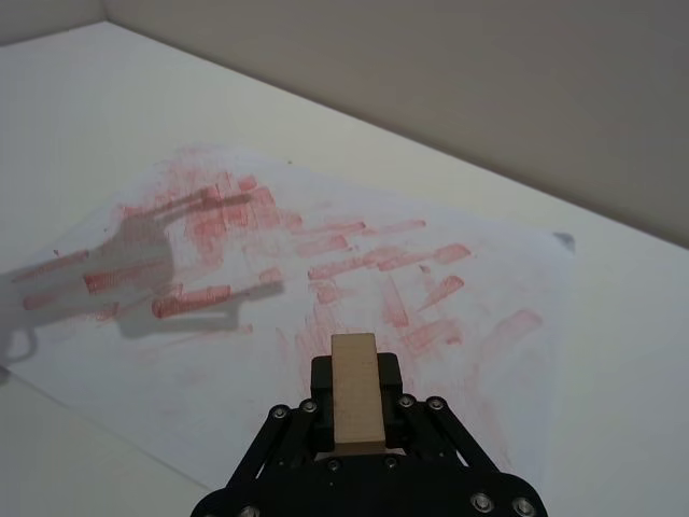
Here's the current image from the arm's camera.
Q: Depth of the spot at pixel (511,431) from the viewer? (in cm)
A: 17.8 centimeters
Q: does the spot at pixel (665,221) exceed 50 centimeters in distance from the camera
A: Nope
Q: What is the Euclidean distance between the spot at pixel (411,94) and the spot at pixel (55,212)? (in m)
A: 0.273 meters
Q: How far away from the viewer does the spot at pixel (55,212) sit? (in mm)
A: 282 millimeters
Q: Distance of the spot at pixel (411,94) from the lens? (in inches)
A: 13.2 inches
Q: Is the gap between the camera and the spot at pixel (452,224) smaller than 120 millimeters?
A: Nope
